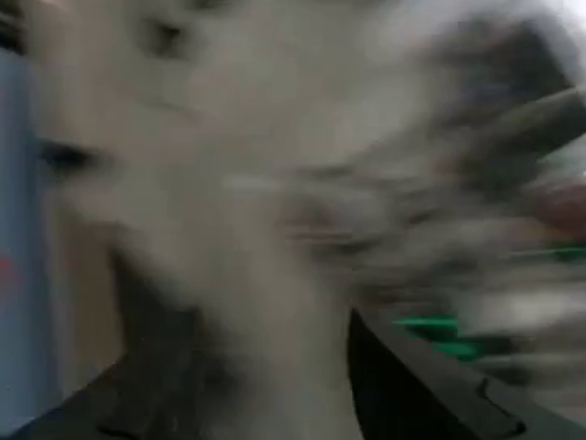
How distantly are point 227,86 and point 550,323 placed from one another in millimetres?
1902

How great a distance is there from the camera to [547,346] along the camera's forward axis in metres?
2.616

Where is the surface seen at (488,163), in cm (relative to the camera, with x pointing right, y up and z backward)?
(98.7, 28.3, -287.1)

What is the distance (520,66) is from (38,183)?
2.884 meters

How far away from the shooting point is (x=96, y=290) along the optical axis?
46.2cm

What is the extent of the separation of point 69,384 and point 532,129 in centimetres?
280.7

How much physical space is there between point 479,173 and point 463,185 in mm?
97

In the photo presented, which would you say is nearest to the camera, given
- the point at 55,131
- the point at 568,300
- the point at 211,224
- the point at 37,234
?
the point at 37,234

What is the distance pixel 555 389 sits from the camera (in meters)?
2.592

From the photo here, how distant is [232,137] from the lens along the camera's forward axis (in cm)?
240.8

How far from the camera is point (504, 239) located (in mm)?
2789

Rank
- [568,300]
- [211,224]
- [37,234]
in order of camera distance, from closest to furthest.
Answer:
[37,234] < [211,224] < [568,300]

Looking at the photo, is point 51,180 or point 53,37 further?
point 53,37

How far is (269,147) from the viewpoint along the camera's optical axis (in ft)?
8.582

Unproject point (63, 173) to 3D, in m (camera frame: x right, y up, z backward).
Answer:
(-0.226, 0.046, -0.501)

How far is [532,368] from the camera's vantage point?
8.607ft

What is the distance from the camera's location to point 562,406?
255.9 cm

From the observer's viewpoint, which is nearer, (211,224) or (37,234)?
(37,234)

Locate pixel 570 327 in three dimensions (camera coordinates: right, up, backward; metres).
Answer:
(1.273, -0.500, -2.602)

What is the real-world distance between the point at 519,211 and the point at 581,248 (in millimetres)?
317

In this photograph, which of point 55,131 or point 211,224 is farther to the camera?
point 211,224

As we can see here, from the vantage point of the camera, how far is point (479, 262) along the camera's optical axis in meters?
2.821

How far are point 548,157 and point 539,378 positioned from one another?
1059 millimetres
